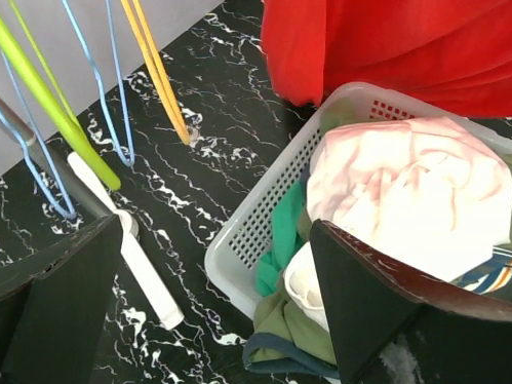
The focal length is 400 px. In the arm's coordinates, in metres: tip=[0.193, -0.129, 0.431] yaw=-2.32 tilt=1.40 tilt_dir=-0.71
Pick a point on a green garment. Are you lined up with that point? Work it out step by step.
Green garment: pixel (278, 316)
Spot straight below the gripper: (280, 343)
Gap right in the picture ≈ 0.000 m
Gap up in the picture ≈ 0.026 m
Picture right, in the arm's axes = (cos(yaw), sin(yaw)) = (cos(-2.32), sin(-2.32)) = (-0.681, -0.732)
Picture up, in the arm's axes = (-sin(yaw), cos(yaw)) = (0.732, -0.681)
Move = gap right * picture right + gap up * picture up = 0.000 * (-0.681, -0.732) + 0.026 * (0.732, -0.681) = (0.019, -0.018) m
Goal = tip + move = (0.193, -0.129) + (0.019, -0.018) = (0.212, -0.147) m
Distance to move = sqrt(0.019^2 + (-0.018)^2) = 0.026 m
Lined up (within 0.02 m)? 0.026 >= 0.02, so no
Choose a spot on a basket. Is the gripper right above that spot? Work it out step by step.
Basket: pixel (242, 241)
Spot straight below the gripper: (280, 343)
Gap right in the picture ≈ -0.044 m
Gap up in the picture ≈ 0.132 m
Picture right, in the arm's axes = (cos(yaw), sin(yaw)) = (cos(-2.32), sin(-2.32)) = (-0.681, -0.732)
Picture up, in the arm's axes = (-sin(yaw), cos(yaw)) = (0.732, -0.681)
Move = gap right * picture right + gap up * picture up = -0.044 * (-0.681, -0.732) + 0.132 * (0.732, -0.681) = (0.127, -0.058) m
Goal = tip + move = (0.193, -0.129) + (0.127, -0.058) = (0.320, -0.187) m
Distance to move = sqrt(0.127^2 + (-0.058)^2) = 0.140 m
Lined up (within 0.02 m)? 0.140 >= 0.02, so no
